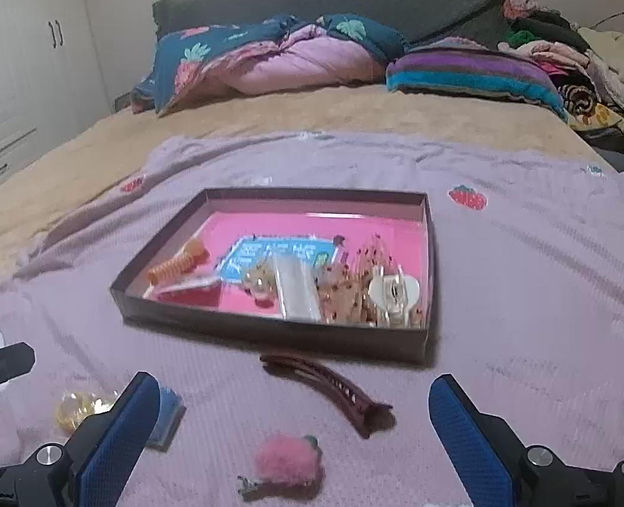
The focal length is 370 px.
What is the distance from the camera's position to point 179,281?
0.375 meters

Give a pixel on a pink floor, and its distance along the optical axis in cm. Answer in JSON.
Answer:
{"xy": [243, 226], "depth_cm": 48.0}

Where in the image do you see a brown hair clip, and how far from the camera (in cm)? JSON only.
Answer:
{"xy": [328, 390], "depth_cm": 26.3}

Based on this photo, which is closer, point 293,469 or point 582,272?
point 293,469

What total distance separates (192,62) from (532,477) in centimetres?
147.9

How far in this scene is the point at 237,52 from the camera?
3.922 feet

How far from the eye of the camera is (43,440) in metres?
0.225

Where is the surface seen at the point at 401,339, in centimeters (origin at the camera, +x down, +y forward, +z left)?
(6.4, 26.9, -6.8)

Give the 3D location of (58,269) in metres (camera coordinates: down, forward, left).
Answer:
(0.017, 0.449, 0.368)

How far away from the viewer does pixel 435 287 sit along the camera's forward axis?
0.348m

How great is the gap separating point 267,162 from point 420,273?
1.237ft

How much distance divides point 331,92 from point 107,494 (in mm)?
1319

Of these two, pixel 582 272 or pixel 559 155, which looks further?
pixel 559 155

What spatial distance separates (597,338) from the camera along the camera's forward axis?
26.1 centimetres

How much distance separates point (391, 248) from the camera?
0.409m

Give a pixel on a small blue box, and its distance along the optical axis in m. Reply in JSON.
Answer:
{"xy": [168, 421], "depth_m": 0.240}

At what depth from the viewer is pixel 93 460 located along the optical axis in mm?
66

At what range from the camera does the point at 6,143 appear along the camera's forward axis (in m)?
1.692

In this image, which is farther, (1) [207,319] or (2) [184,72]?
(2) [184,72]

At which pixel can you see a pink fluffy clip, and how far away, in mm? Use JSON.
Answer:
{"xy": [289, 463], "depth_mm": 195}

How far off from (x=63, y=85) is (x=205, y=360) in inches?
109.95
